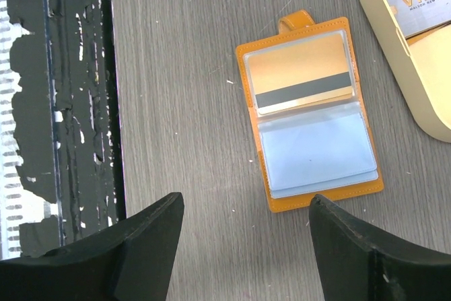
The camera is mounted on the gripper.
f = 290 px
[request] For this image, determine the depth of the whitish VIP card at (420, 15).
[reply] 253 millimetres.
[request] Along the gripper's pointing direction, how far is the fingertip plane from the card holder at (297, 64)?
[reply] 154 millimetres.
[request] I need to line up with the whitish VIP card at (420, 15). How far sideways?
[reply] Right 154 millimetres.
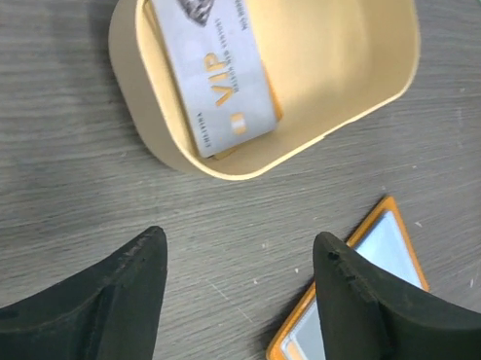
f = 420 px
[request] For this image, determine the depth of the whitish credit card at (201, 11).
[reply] 210 millimetres.
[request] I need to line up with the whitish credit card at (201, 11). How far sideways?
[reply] Left 20 millimetres.
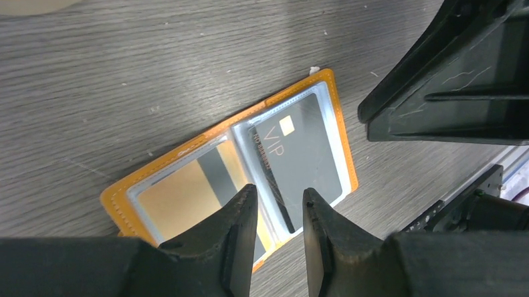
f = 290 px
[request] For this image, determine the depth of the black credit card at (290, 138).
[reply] 183 millimetres.
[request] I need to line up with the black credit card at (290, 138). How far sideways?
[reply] Right 7 millimetres.
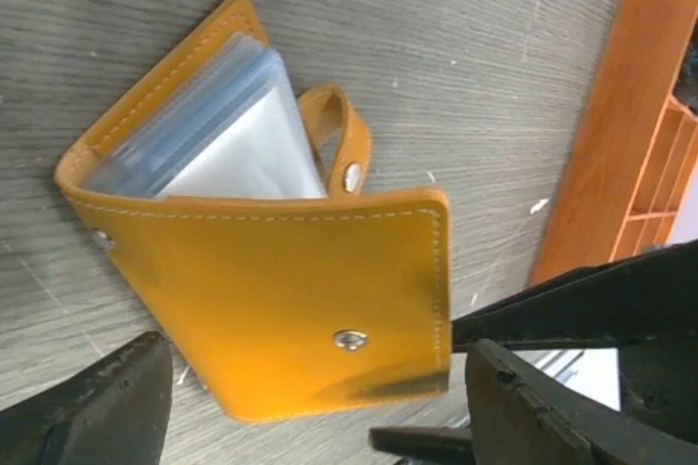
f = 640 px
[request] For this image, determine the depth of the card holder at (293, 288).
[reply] 137 millimetres.
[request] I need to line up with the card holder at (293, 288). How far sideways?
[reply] Left 5 millimetres.
